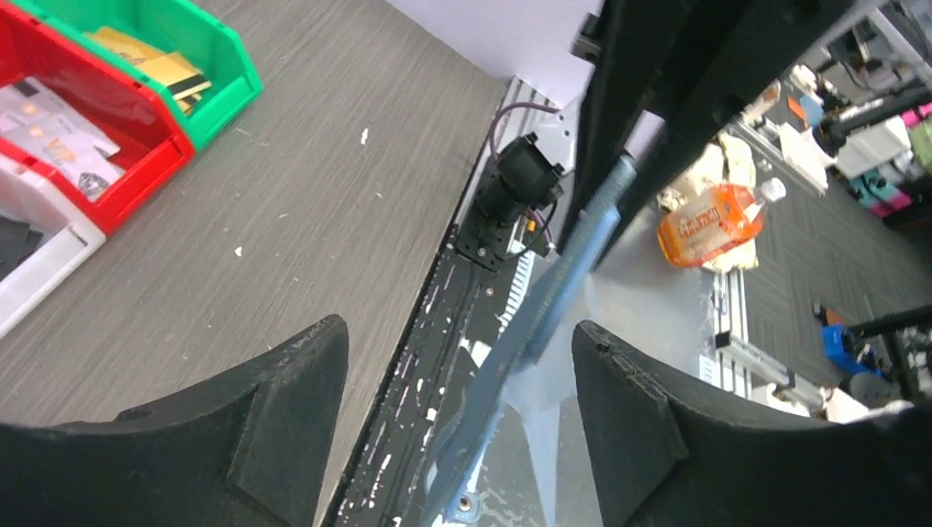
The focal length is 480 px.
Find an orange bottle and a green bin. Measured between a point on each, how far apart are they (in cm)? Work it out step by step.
Orange bottle: pixel (717, 222), depth ≈ 74.8 cm
Green bin: pixel (166, 22), depth ≈ 50.1 cm
Difference across the image ≈ 74.3 cm
Depth difference = 74.8 - 50.1 = 24.7 cm
Total distance = √(difference across the image² + depth difference²) = √(74.3² + 24.7²) = 78.3 cm
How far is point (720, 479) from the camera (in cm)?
6.1
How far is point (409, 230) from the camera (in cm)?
59.8
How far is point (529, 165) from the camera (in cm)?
54.9
